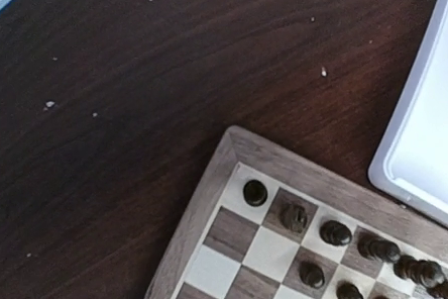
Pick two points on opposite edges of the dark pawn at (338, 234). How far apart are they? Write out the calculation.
Actual size ~ 2.3 cm
Edge pixels: (320, 227), (351, 239)
Apparent size = sqrt((351 - 320)**2 + (239 - 227)**2) = 33 px
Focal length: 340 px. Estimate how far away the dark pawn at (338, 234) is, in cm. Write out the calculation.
Distance = focal length * actual size / apparent size = 340 * 2.3 / 33 = 23.7 cm
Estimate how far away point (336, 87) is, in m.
0.269
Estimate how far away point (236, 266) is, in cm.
22.8
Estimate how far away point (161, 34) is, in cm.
28.1
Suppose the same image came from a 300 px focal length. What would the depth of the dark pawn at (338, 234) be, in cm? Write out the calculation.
Distance = focal length * actual size / apparent size = 300 * 2.3 / 33 = 20.9 cm
